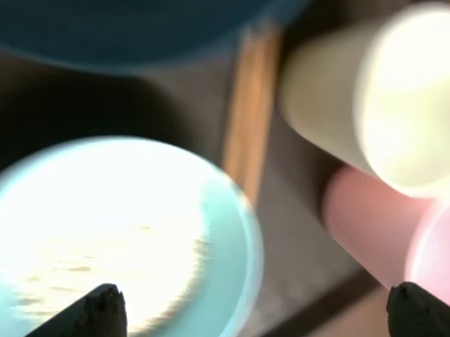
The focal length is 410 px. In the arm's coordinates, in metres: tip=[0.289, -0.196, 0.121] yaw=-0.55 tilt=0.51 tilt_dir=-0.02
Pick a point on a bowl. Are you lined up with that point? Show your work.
Bowl: at (104, 179)
Spot straight below the gripper: (150, 190)
Offset right in the image ≈ -0.020 m
Offset up in the image ≈ 0.008 m
Image right, in the arm's axes = (cos(yaw), sin(yaw)) = (cos(-0.55), sin(-0.55)) = (0.853, -0.523)
Image up, in the arm's axes = (-sin(yaw), cos(yaw)) = (0.523, 0.853)
Move = offset right × image right + offset up × image up = -0.020 × (0.853, -0.523) + 0.008 × (0.523, 0.853) = (-0.013, 0.017) m
Goal = tip + move = (0.289, -0.196) + (-0.013, 0.017) = (0.276, -0.179) m
Length of the move = √((-0.013)² + 0.017²) = 0.021 m
Lined up (within 0.02 m)? 0.021 ≥ 0.02, so no
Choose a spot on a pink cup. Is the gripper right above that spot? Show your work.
Pink cup: at (444, 247)
Spot straight below the gripper: (150, 190)
Offset right in the image ≈ 0.147 m
Offset up in the image ≈ -0.038 m
Image right, in the arm's axes = (cos(yaw), sin(yaw)) = (cos(-0.55), sin(-0.55)) = (0.853, -0.523)
Image up, in the arm's axes = (-sin(yaw), cos(yaw)) = (0.523, 0.853)
Move = offset right × image right + offset up × image up = 0.147 × (0.853, -0.523) + (-0.038) × (0.523, 0.853) = (0.106, -0.109) m
Goal = tip + move = (0.289, -0.196) + (0.106, -0.109) = (0.395, -0.305) m
Length of the move = √(0.106² + (-0.109)²) = 0.152 m
Lined up (within 0.02 m)? 0.152 ≥ 0.02, so no
